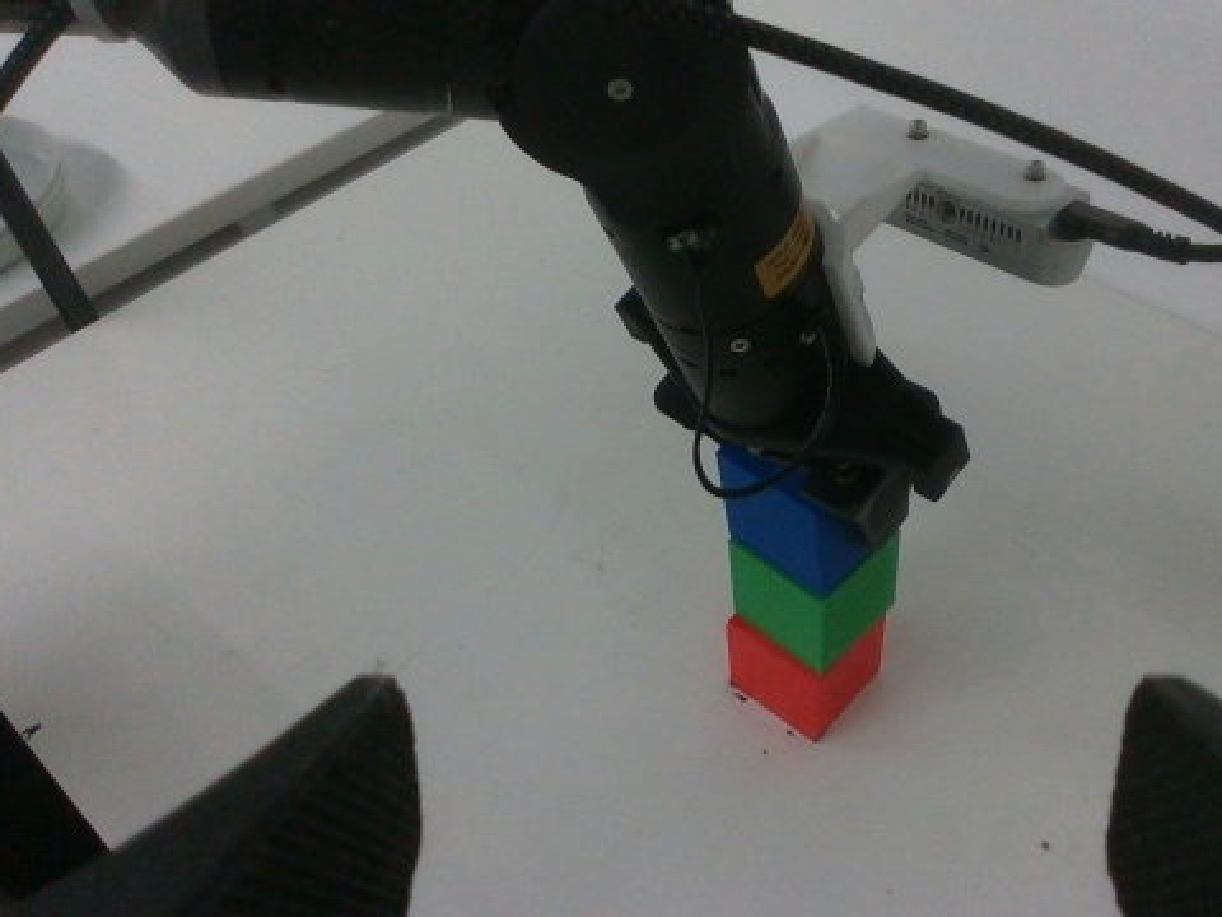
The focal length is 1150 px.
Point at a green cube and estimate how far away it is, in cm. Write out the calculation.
Pixel: (813, 625)
Edge pixels: (738, 608), (893, 603)
Apparent size = √((893 - 738)² + (608 - 603)²) = 155 px
Real size ≈ 6.5 cm
Depth = focal length × real size / apparent size = 1150 × 6.5 / 155 = 48.2 cm
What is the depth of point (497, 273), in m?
0.75
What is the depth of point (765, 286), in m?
0.30
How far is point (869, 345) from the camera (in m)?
0.35
